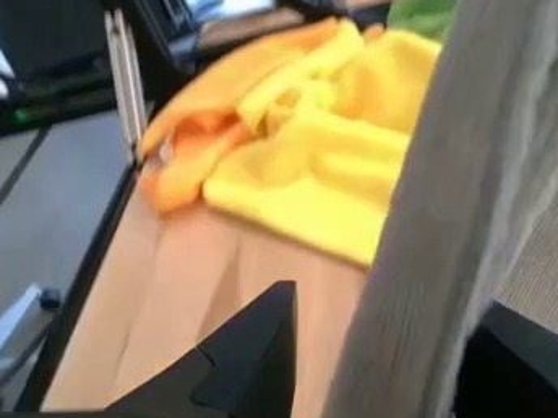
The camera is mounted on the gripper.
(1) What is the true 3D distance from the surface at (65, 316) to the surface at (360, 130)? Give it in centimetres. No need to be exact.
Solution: 26
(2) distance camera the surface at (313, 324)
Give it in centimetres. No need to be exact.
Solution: 33
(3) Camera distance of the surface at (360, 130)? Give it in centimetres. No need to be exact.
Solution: 39
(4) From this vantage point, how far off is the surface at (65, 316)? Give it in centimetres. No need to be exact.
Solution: 41
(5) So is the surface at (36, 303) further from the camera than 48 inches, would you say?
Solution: yes
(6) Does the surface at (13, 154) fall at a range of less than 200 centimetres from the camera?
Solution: no
